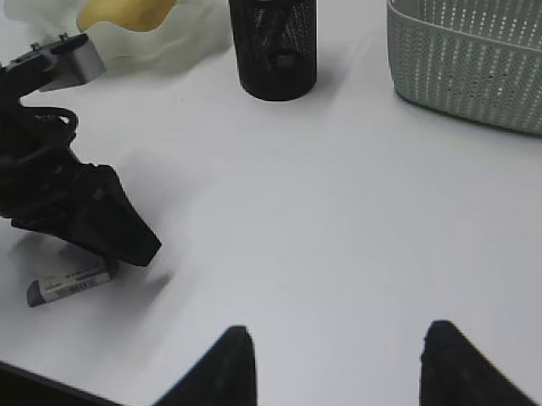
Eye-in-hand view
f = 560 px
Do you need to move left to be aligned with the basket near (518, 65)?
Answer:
No.
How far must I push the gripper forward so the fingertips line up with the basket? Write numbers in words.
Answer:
Thirty-seven centimetres.
